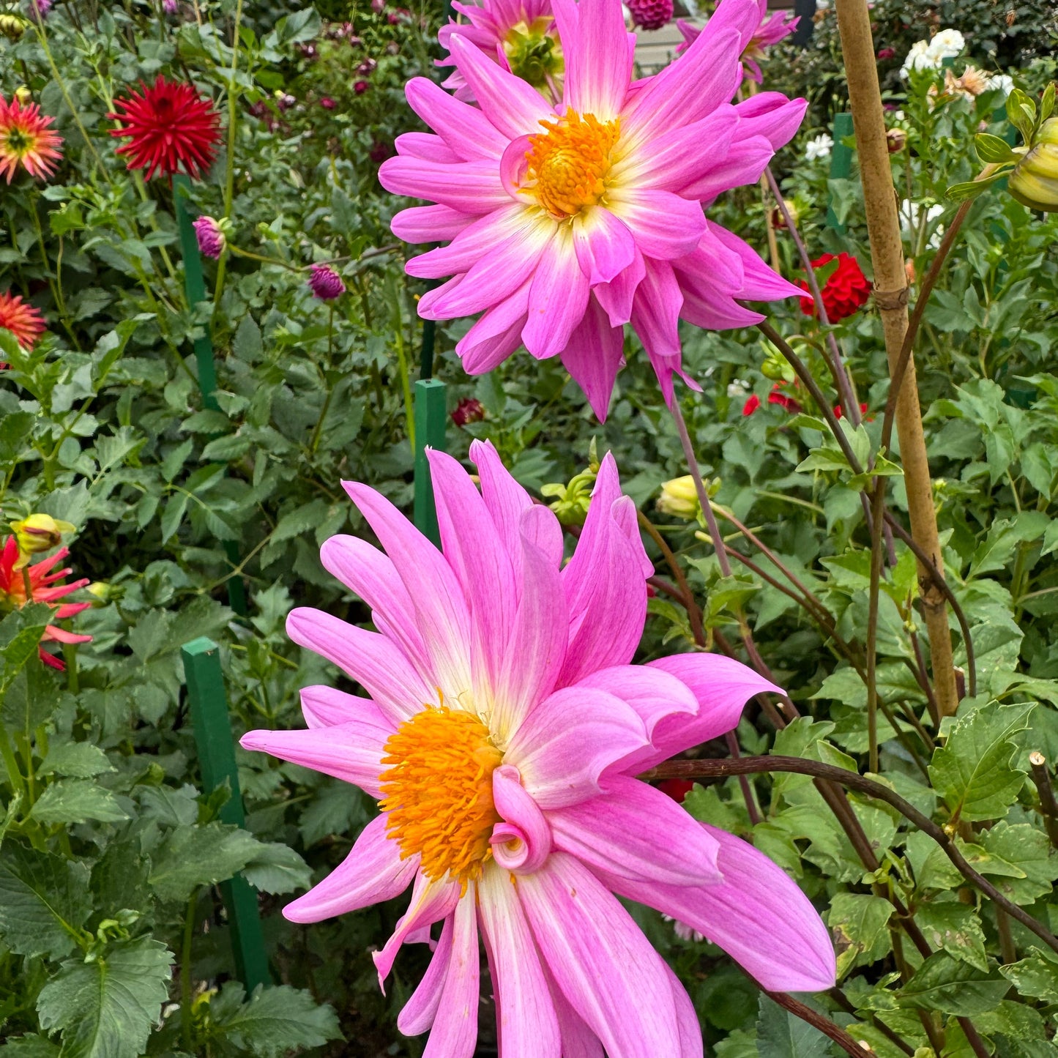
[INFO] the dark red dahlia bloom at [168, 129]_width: 0.4 ft
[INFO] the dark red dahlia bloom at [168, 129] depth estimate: 4.7 ft
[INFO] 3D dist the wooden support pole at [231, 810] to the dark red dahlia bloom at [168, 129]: 2.5 ft
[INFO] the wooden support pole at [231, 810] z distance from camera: 3.3 ft
